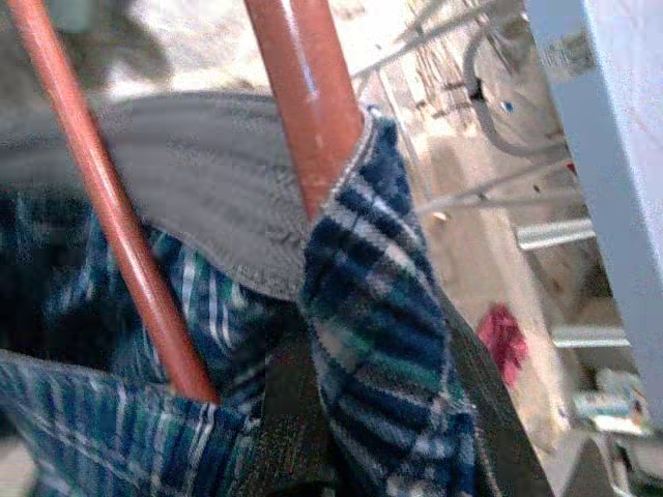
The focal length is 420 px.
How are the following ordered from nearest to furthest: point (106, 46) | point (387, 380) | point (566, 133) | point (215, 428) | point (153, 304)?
point (387, 380) < point (215, 428) < point (153, 304) < point (566, 133) < point (106, 46)

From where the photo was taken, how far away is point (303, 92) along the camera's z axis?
0.063m

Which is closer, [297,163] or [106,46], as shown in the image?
[297,163]

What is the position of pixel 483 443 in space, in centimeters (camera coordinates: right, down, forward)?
(2.1, 2.7, 5.7)

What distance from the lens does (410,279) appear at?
0.057m

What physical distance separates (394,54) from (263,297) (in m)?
0.872

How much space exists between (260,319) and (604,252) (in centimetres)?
39.4

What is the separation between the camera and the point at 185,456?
0.257 ft

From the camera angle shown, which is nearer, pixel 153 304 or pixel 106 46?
pixel 153 304

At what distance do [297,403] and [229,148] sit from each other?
5.5cm

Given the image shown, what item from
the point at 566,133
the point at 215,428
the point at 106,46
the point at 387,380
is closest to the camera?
the point at 387,380

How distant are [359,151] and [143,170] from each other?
7.6 cm

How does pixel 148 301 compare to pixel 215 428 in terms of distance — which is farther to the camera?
pixel 148 301

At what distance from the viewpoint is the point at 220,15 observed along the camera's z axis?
95.4 cm

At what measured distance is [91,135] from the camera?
11.8 centimetres

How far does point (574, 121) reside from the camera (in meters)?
0.359

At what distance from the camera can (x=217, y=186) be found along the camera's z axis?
0.314 ft

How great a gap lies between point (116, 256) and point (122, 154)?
3.0 cm

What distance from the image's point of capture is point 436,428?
0.056 m

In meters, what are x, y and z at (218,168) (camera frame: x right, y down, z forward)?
(-0.026, -0.017, 0.095)

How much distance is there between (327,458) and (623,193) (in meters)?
0.396

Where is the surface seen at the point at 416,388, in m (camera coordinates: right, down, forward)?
(0.011, 0.019, 0.056)

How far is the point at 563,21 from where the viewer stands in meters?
0.337
